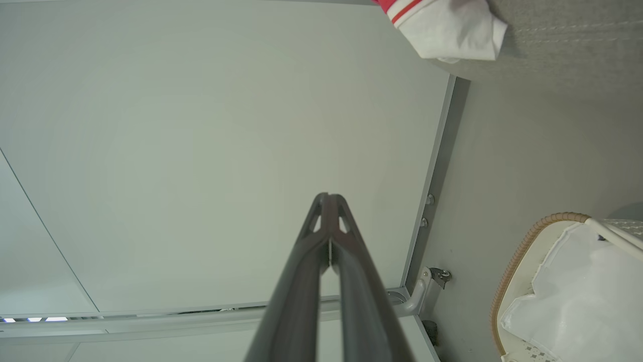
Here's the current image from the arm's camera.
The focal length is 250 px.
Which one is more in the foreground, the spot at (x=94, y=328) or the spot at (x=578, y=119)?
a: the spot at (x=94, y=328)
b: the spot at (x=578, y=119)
b
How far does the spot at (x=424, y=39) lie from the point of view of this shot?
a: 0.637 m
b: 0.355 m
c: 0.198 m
c
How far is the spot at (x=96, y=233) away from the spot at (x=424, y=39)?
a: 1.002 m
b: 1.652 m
a
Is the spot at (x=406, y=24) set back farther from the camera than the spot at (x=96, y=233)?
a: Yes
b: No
b
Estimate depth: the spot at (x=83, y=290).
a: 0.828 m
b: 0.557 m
a
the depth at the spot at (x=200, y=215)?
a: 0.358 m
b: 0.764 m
b
